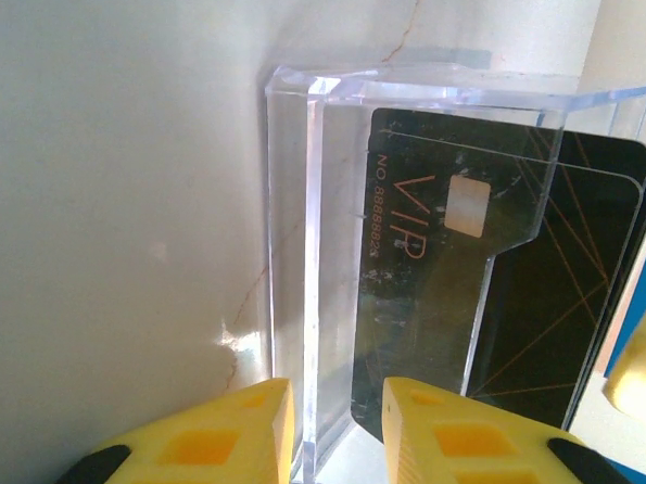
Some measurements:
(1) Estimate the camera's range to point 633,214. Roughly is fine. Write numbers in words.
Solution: three inches
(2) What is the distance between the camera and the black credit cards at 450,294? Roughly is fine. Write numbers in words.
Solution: three inches
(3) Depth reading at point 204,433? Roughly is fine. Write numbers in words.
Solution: three inches
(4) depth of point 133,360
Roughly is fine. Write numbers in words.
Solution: three inches
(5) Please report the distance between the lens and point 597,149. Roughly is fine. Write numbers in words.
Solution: three inches
